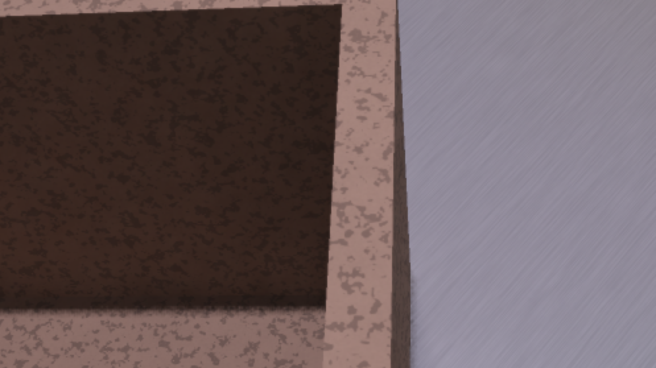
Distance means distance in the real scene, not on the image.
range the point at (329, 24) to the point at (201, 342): 0.121 metres
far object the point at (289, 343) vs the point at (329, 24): the point at (289, 343)
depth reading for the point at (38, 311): 0.436 metres
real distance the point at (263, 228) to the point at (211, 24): 0.080 metres
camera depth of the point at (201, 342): 0.424 metres
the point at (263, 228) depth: 0.411 metres
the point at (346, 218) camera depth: 0.298 metres
